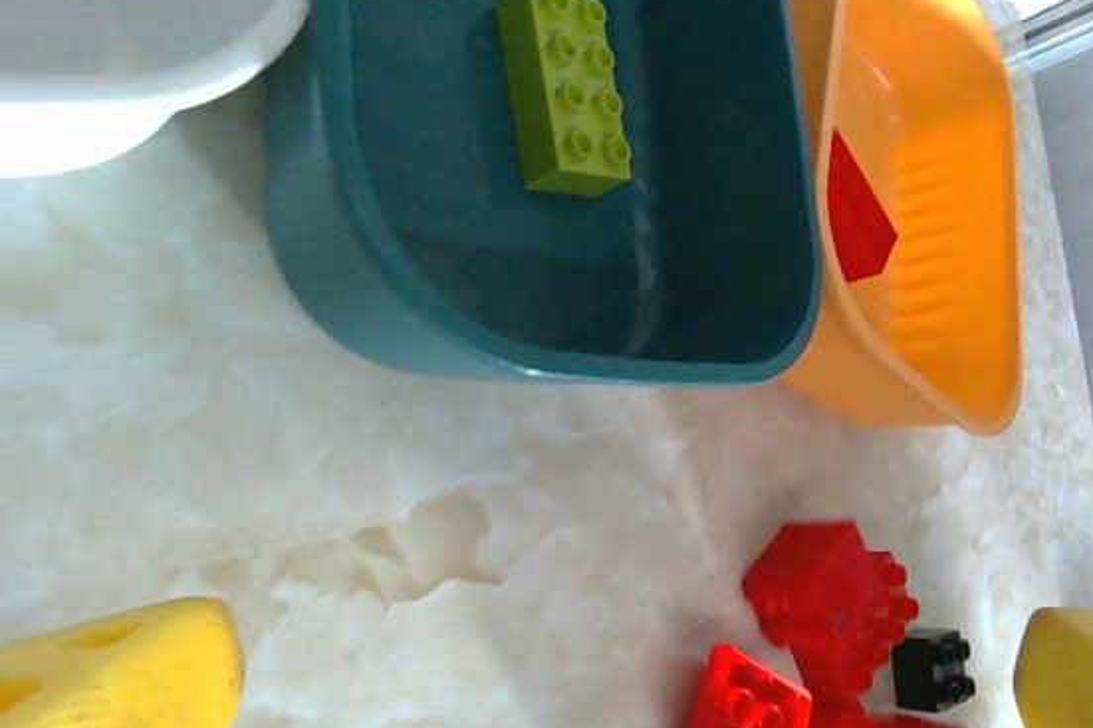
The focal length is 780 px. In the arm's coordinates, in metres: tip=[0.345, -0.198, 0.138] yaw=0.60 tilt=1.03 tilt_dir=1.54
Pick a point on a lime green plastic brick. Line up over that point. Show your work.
Lime green plastic brick: at (566, 104)
Spot straight below the gripper: (250, 624)
Error right in the picture ≈ 0.062 m
Error up in the picture ≈ 0.154 m
Picture right, in the arm's axes = (cos(yaw), sin(yaw)) = (cos(0.60), sin(0.60)) = (0.825, 0.565)
Picture up, in the arm's axes = (-sin(yaw), cos(yaw)) = (-0.565, 0.825)
Move = error right × picture right + error up × picture up = 0.062 × (0.825, 0.565) + 0.154 × (-0.565, 0.825) = (-0.036, 0.162) m
New position = tip + move = (0.345, -0.198) + (-0.036, 0.162) = (0.309, -0.036) m
Distance to move = √((-0.036)² + 0.162²) = 0.166 m
Lined up to begin with (within 0.02 m)? 0.166 ≥ 0.02, so no
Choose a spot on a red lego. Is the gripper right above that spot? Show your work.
Red lego: at (750, 715)
Spot straight below the gripper: (250, 624)
Error right in the picture ≈ 0.151 m
Error up in the picture ≈ -0.028 m
Picture right, in the arm's axes = (cos(yaw), sin(yaw)) = (cos(0.60), sin(0.60)) = (0.825, 0.565)
Picture up, in the arm's axes = (-sin(yaw), cos(yaw)) = (-0.565, 0.825)
Move = error right × picture right + error up × picture up = 0.151 × (0.825, 0.565) + (-0.028) × (-0.565, 0.825) = (0.140, 0.062) m
New position = tip + move = (0.345, -0.198) + (0.140, 0.062) = (0.485, -0.136) m
Distance to move = √(0.140² + 0.062²) = 0.153 m
Lined up (within 0.02 m)? 0.153 ≥ 0.02, so no
